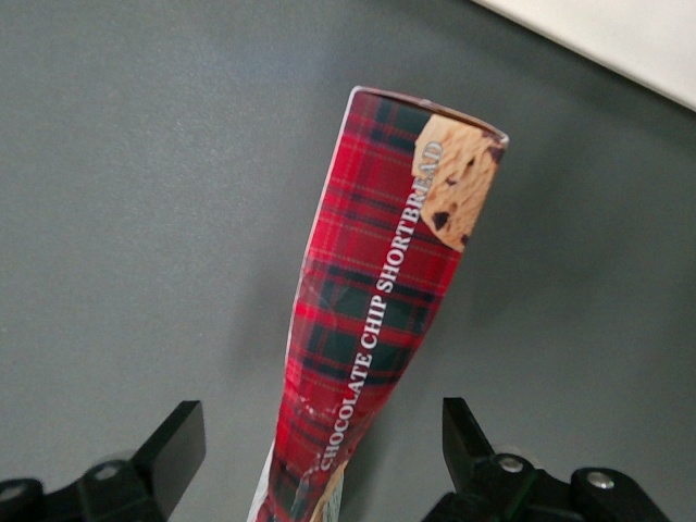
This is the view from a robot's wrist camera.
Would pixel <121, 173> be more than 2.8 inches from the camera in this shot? yes
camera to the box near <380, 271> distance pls 4.3 inches
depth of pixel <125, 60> 6.2 inches
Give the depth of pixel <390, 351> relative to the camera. 4.6 inches
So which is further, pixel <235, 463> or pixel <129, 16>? pixel <235, 463>
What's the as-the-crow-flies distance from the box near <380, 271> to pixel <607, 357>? 6.3 inches
